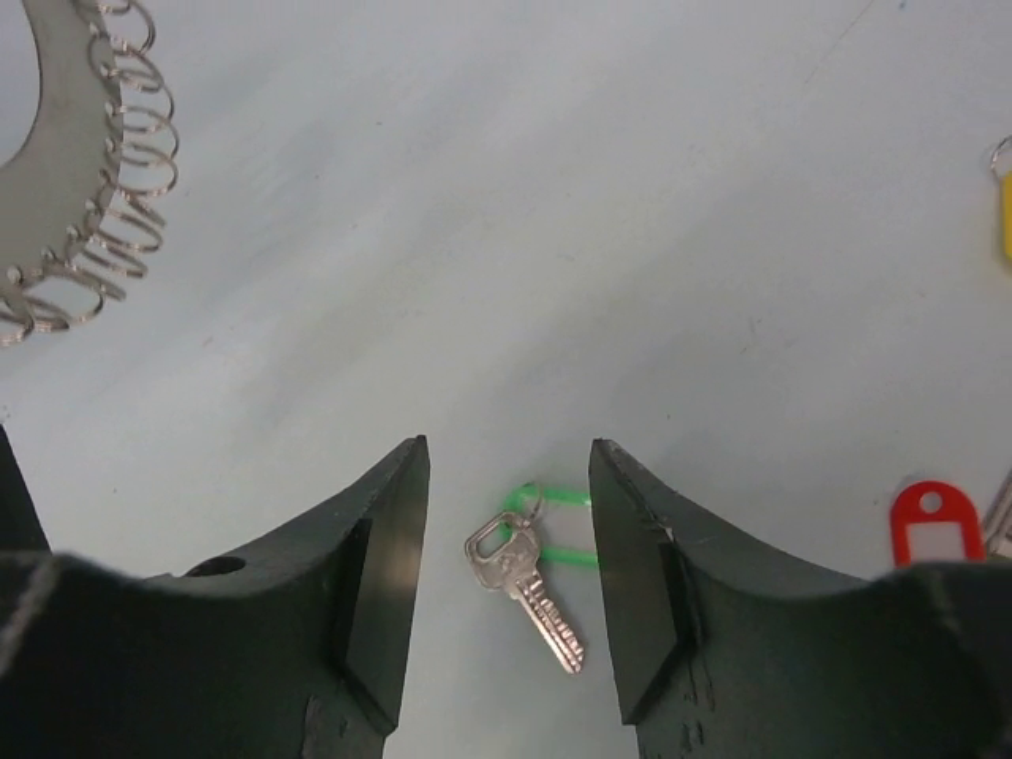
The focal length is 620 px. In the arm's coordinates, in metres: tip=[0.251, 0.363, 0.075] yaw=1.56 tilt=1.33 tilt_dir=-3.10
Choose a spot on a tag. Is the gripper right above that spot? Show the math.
Tag: pixel (928, 505)
Where the gripper would land: (553, 511)
Gap right in the image ≈ 0.110 m
Gap up in the image ≈ -0.007 m
Image right, in the arm's axes = (cos(yaw), sin(yaw)) = (cos(1.56), sin(1.56)) = (0.011, 1.000)
Image up, in the arm's axes = (-sin(yaw), cos(yaw)) = (-1.000, 0.011)
Move = gap right * image right + gap up * image up = 0.110 * (0.011, 1.000) + (-0.007) * (-1.000, 0.011) = (0.008, 0.110) m
Goal = tip + move = (0.251, 0.363) + (0.008, 0.110) = (0.259, 0.473) m
Distance to move = sqrt(0.008^2 + 0.110^2) = 0.110 m
Lined up (within 0.02 m)? 0.110 >= 0.02, so no
